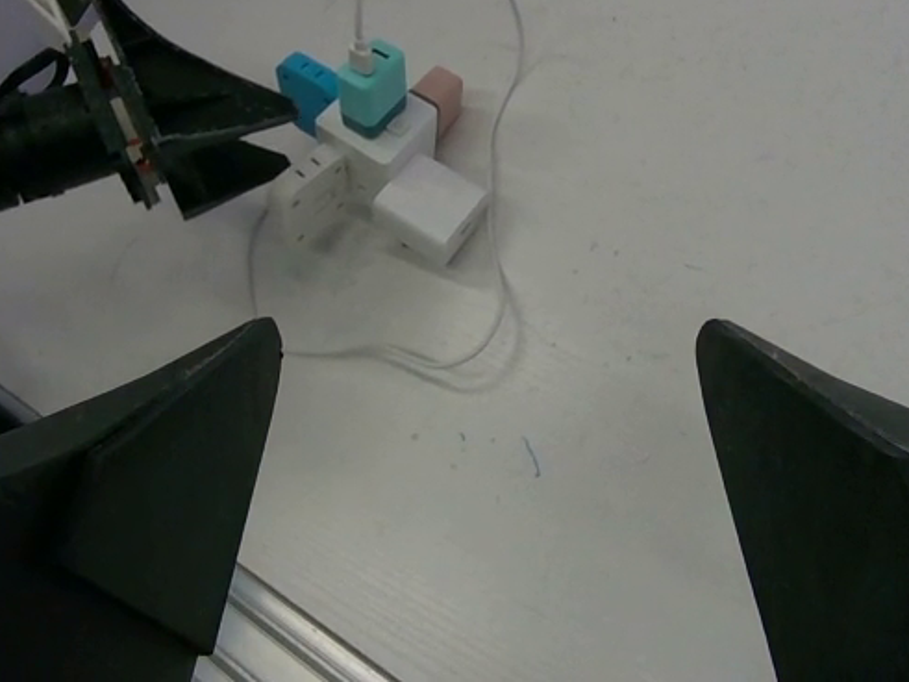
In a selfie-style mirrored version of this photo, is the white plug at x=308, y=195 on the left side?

no

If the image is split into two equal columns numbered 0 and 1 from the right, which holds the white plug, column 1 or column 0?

column 1

